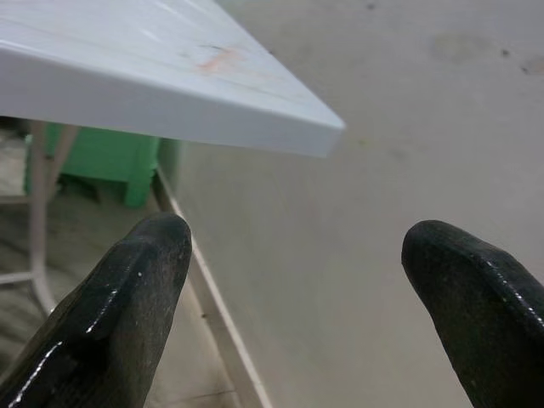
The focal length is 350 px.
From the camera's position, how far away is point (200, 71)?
289mm

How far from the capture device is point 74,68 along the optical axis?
19.3 cm

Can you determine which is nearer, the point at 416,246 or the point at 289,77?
the point at 416,246

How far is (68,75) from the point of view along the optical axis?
0.191 m

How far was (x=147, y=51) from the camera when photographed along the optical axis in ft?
0.869

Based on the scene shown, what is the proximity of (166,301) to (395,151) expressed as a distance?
519 millimetres

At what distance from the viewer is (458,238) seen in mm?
82

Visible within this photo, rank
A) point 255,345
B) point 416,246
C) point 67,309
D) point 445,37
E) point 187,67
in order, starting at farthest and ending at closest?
point 255,345, point 445,37, point 187,67, point 416,246, point 67,309

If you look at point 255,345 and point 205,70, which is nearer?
point 205,70

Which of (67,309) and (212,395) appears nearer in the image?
(67,309)

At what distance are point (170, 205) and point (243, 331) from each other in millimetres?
496

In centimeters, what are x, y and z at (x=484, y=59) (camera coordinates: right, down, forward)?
(27.3, -18.9, 45.0)

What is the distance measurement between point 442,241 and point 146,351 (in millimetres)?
72

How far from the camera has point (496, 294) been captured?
6.5cm

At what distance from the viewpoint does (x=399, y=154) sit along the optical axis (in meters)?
0.540

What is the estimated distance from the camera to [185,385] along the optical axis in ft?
2.699

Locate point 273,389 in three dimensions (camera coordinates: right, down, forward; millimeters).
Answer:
(-8, 427, 785)

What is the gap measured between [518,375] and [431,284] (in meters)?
0.029

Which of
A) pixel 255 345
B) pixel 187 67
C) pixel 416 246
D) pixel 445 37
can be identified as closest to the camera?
pixel 416 246

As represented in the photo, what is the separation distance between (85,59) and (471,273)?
22.6 cm

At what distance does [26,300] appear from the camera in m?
0.792

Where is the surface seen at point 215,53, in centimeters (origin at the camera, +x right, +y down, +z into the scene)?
(-6.2, -15.3, 35.0)
